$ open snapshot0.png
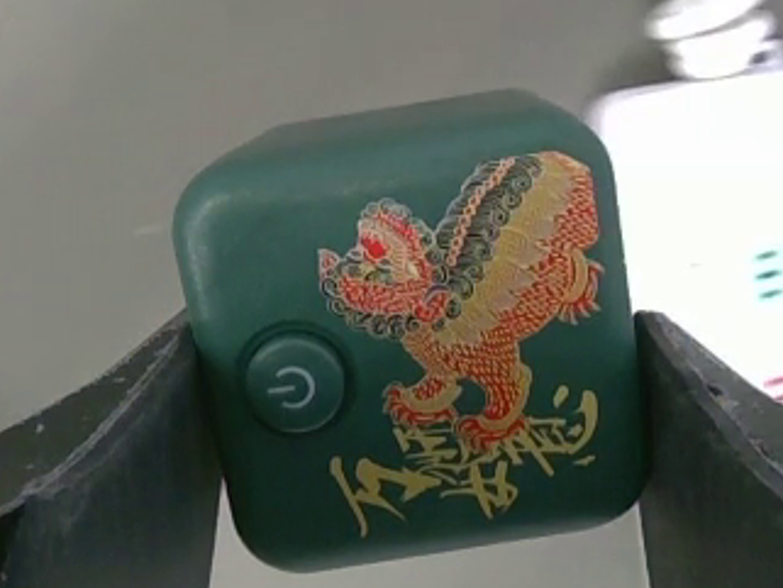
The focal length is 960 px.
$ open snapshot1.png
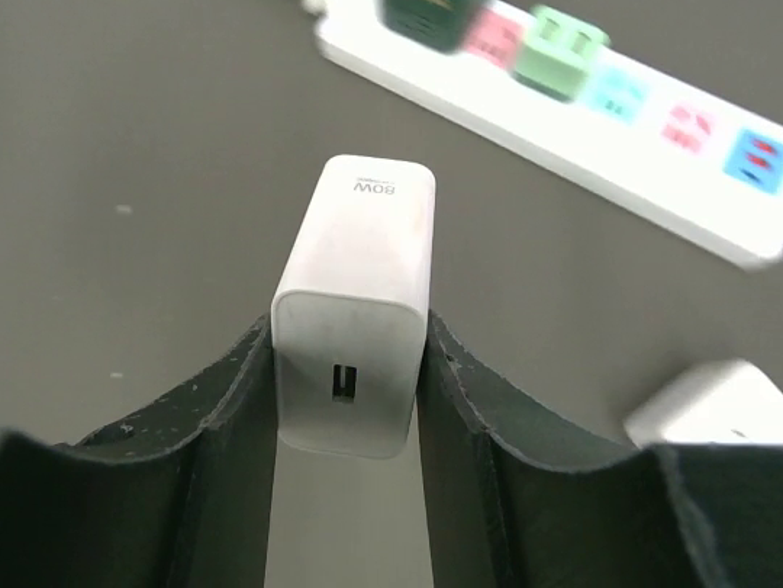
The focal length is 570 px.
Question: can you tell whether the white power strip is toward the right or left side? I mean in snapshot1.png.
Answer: right

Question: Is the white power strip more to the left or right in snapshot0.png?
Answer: right

